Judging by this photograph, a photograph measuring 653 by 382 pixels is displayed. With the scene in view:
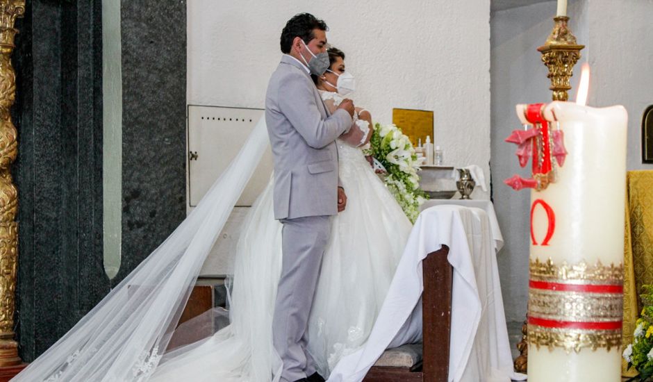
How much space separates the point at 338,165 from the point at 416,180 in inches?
29.1

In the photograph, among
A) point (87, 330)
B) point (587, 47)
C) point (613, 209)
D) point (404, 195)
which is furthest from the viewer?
point (587, 47)

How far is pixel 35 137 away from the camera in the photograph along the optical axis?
496cm

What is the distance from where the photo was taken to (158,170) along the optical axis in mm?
5129

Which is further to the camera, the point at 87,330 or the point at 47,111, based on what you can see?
the point at 47,111

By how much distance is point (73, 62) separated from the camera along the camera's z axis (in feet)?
16.7

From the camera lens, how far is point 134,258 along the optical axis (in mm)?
5004

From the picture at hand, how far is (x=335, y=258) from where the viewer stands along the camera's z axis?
415 centimetres

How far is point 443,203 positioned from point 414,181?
1061 mm

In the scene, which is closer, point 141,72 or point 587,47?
point 141,72

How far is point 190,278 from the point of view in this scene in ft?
13.1

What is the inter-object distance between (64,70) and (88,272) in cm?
130

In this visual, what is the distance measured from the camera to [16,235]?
14.5 ft

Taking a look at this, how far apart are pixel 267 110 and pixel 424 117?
291cm

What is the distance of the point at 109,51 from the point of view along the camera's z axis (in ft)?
16.5

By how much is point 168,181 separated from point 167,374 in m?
1.65

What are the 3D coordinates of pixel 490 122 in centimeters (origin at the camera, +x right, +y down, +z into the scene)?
(174, -73, 848)

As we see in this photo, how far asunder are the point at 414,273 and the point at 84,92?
8.38 feet

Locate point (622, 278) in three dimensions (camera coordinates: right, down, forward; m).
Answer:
(0.43, 0.13, 1.17)

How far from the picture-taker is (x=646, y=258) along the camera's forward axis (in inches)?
153

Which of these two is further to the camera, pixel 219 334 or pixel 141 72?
pixel 141 72

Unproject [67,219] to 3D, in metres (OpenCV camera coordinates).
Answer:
(-1.64, 0.18, 5.07)

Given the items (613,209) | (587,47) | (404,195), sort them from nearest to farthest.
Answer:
(613,209) → (404,195) → (587,47)
